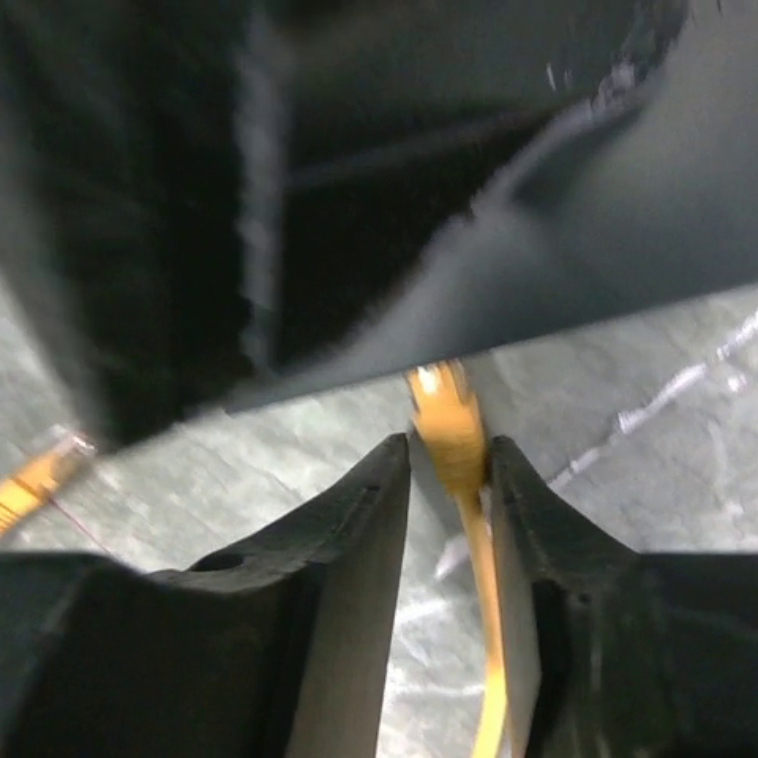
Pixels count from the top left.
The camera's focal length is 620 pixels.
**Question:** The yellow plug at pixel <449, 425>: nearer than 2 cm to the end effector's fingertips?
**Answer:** Yes.

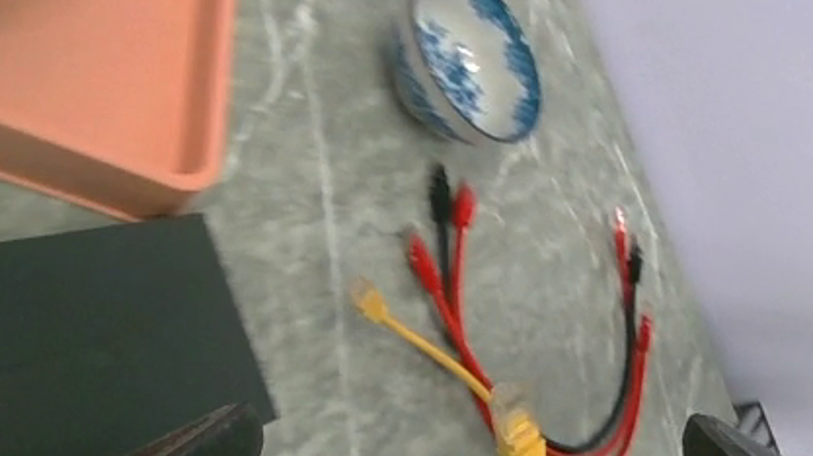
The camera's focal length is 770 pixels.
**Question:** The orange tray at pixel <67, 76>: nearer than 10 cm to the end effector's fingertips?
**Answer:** No.

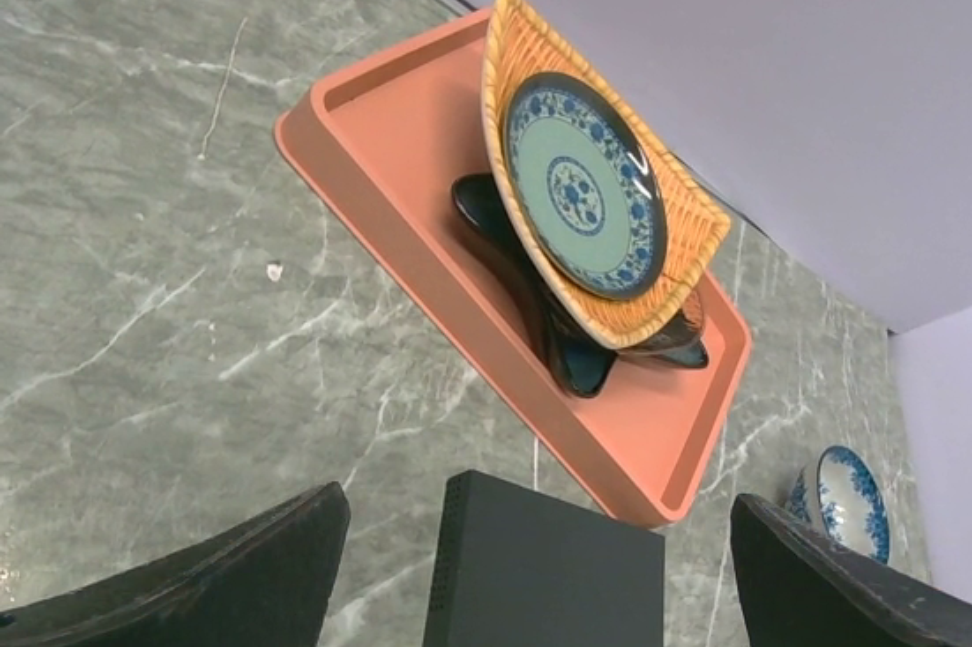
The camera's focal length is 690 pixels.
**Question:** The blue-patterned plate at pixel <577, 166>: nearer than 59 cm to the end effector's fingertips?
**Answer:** Yes.

